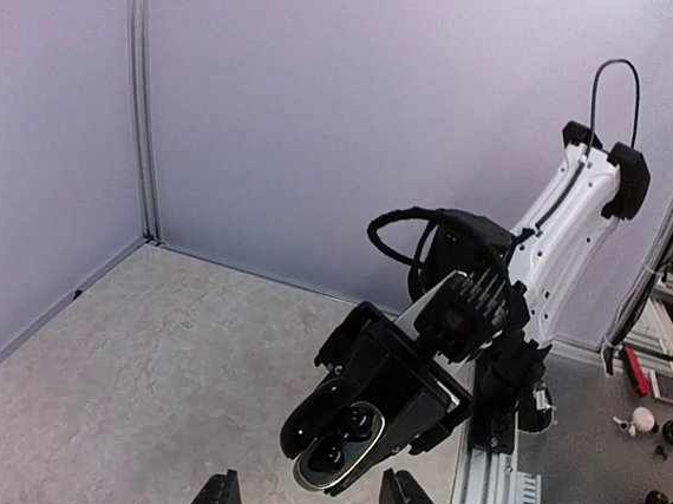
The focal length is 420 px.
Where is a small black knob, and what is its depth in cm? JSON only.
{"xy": [328, 459], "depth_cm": 17.9}
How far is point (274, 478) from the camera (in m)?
0.473
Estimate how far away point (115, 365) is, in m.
0.594
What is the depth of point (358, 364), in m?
0.228
